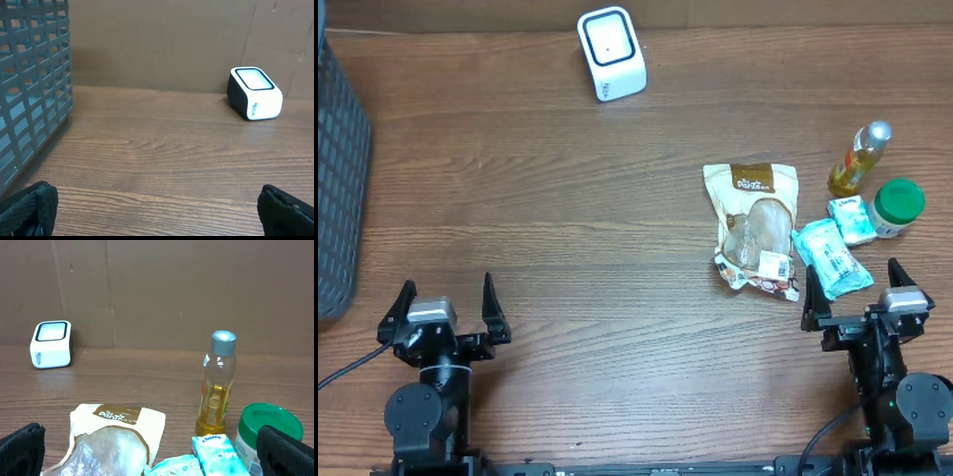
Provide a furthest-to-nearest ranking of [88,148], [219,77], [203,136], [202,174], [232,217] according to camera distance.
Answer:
1. [219,77]
2. [203,136]
3. [88,148]
4. [202,174]
5. [232,217]

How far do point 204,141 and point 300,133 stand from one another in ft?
0.700

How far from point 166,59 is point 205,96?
5.81 inches

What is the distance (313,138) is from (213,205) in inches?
11.44

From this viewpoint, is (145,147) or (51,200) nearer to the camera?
(51,200)

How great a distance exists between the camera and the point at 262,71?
1.719 ft

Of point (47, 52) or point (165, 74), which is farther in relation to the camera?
point (165, 74)

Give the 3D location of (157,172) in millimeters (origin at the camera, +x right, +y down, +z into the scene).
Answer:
(0, 87, 337)

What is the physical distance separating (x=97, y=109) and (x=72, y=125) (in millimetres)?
85

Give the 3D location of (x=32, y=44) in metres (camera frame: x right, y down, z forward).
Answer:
(-0.157, -0.093, 0.265)

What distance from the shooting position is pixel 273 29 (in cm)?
52.5

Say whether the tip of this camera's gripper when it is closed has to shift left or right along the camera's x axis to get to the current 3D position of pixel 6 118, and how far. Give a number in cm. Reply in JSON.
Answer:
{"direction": "left", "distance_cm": 16.6}

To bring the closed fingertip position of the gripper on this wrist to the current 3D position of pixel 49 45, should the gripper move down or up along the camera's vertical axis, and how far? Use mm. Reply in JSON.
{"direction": "up", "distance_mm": 139}

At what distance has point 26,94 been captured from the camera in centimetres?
26.5

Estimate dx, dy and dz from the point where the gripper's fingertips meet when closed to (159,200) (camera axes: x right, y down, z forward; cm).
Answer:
(0.6, 7.9, 19.8)

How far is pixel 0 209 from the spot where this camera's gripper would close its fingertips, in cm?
5.6

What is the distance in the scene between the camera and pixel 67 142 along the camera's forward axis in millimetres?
400

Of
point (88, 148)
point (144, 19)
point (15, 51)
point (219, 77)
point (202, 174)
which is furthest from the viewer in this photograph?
point (219, 77)

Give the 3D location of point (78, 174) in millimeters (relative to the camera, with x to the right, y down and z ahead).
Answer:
(-123, 87, 329)

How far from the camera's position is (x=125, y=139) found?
0.412 m

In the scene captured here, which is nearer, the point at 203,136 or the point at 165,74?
the point at 203,136

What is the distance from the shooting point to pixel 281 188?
1.039 feet

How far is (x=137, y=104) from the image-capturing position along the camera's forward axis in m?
0.543

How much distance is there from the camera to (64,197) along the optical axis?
0.291 meters

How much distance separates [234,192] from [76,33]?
55.6 cm

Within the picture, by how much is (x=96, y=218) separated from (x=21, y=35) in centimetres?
23.7

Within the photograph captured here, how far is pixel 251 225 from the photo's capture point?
263 millimetres
